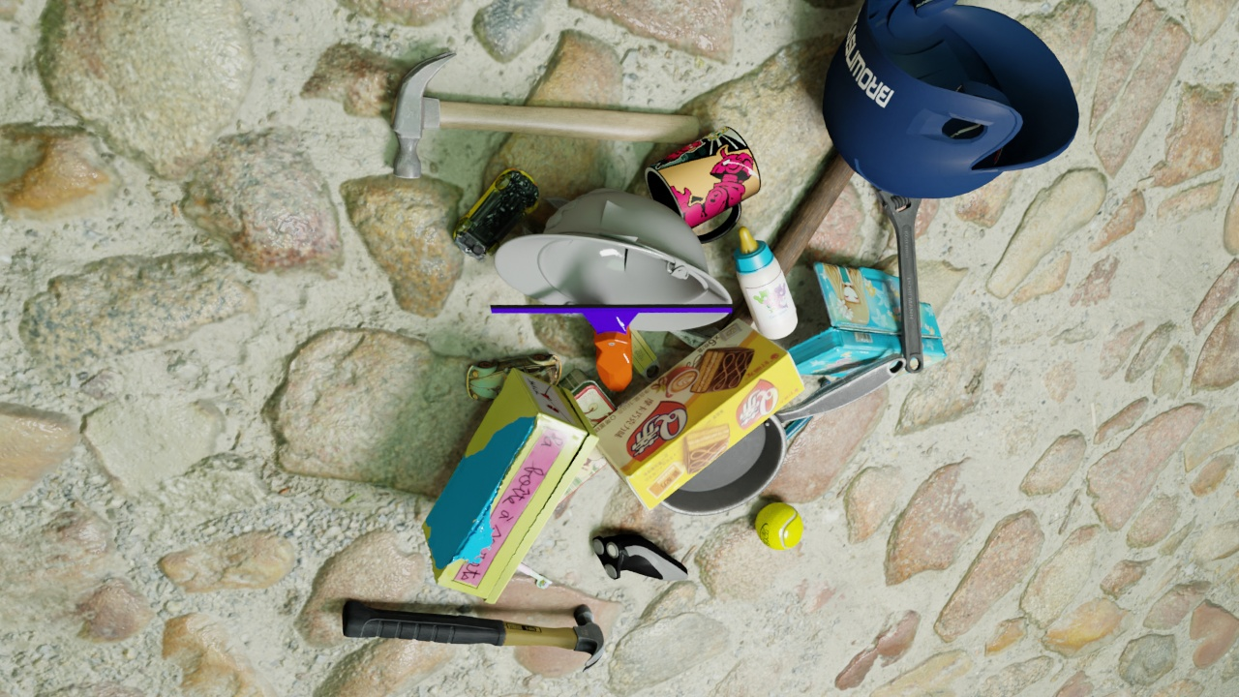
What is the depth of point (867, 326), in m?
1.099
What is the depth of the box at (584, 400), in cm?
105.8
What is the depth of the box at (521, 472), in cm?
95.1
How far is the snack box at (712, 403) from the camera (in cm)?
102.0
